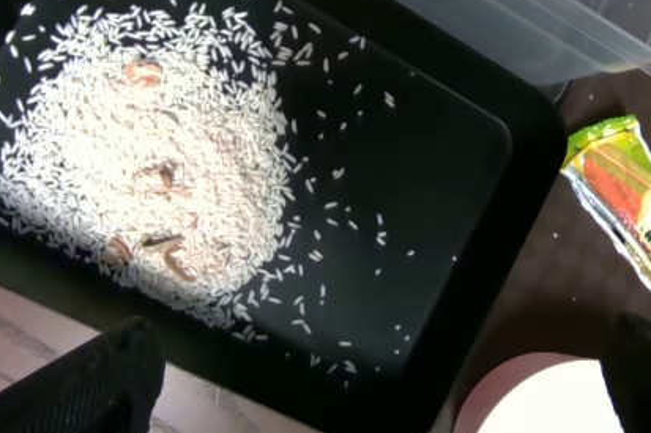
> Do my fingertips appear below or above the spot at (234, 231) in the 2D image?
below
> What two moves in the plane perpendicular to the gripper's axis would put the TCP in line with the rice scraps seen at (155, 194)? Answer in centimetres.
10.8 left / 5.2 down
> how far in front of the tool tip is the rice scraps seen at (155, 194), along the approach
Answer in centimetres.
14.5
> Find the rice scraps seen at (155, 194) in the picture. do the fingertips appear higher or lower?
lower
